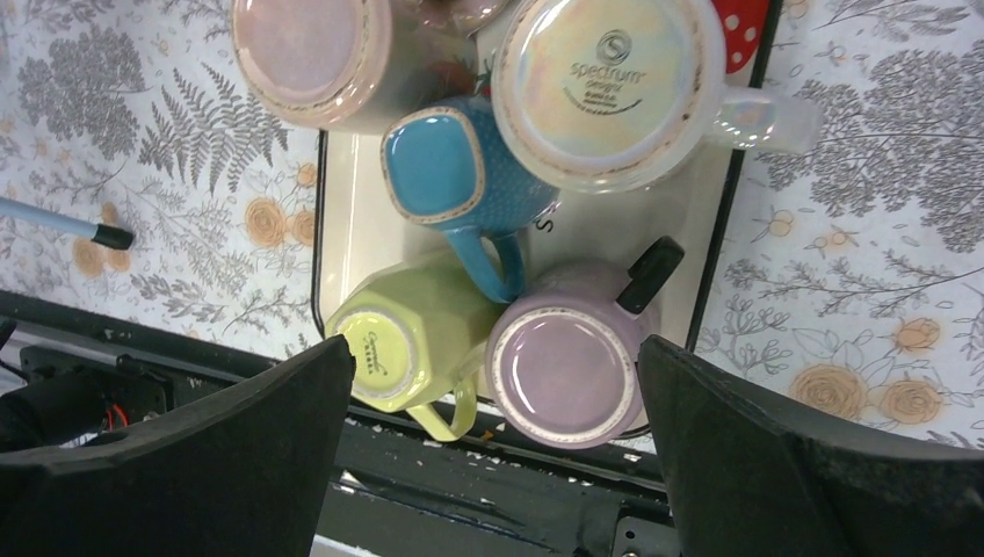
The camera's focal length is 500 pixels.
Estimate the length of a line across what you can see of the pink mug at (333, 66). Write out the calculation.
True size ≈ 13.1 cm
Edges: (239, 66), (475, 66)
Size in the image = 475 − 239 = 236 px
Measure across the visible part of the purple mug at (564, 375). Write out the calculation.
True size ≈ 10.7 cm
Edges: (546, 443), (596, 260)
Size in the image = √((596 − 546)² + (443 − 260)²) = 190 px
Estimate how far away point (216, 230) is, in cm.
41.1
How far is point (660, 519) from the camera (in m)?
0.34
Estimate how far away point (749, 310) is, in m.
0.30
